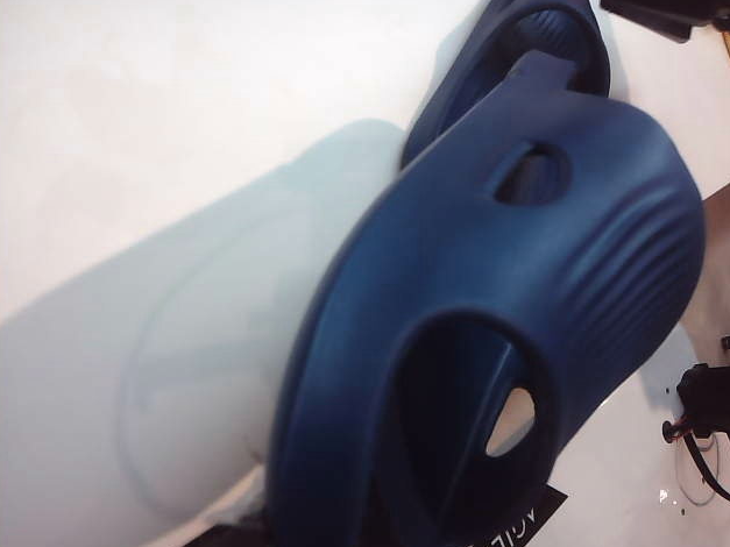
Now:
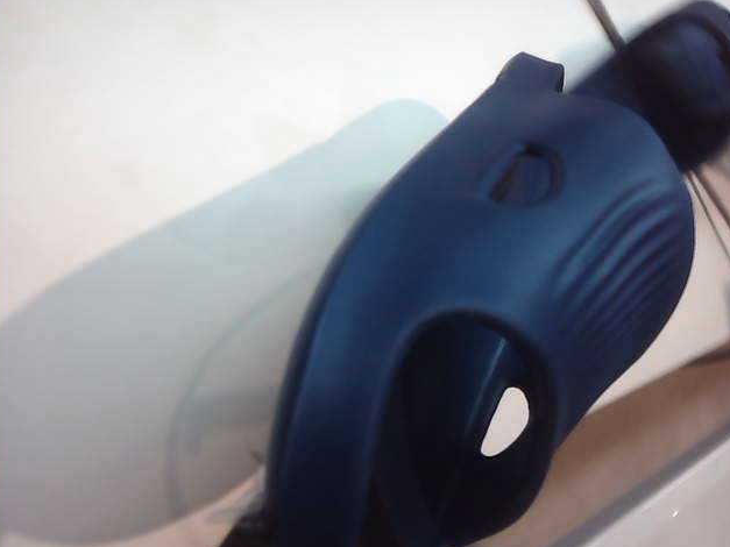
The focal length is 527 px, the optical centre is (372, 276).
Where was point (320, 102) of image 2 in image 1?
[142, 50]
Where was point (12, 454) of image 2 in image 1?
out of view
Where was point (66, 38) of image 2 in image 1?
out of view
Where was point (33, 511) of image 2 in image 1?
out of view
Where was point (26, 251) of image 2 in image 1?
out of view
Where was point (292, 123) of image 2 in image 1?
[109, 77]
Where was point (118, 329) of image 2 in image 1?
out of view
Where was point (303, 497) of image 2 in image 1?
on the gripper
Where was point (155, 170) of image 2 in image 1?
out of view
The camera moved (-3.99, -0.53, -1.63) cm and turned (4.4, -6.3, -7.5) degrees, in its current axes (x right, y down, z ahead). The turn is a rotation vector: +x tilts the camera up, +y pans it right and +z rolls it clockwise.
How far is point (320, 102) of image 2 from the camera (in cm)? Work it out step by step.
Match in image 1: (142, 50)
Lens distortion: small
Without the rotation = (142, 50) rotated by (-4.4, 6.3, 7.5) degrees = (240, 81)
Disparity in x = 240 - 320 = -80 px
Pixels from centre = 240 - 372 = -132 px
Depth = (focal length · move right - pixels from centre · move ahead) / disparity = (527 · (-3.99) - (-132) · (-1.63)) / (-80) = (-2102.73 - 215.16) / (-80) = -2317.89 / (-80) = 29.0 cm
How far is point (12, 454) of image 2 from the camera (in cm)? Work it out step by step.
Match in image 1: out of view, so can't triangulate
Depth ≈ 19.6 cm
